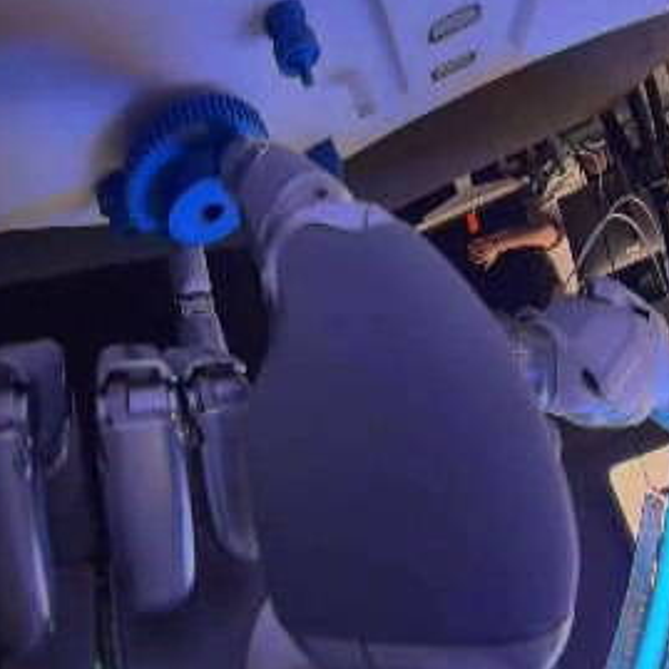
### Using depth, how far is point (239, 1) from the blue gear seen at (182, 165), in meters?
0.050 meters

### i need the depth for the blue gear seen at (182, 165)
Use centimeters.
10.4 centimeters

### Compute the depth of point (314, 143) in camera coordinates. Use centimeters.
19.2 centimeters

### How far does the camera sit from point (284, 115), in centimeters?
14.6 centimeters

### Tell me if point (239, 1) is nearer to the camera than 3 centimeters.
No

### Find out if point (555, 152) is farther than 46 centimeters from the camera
Yes

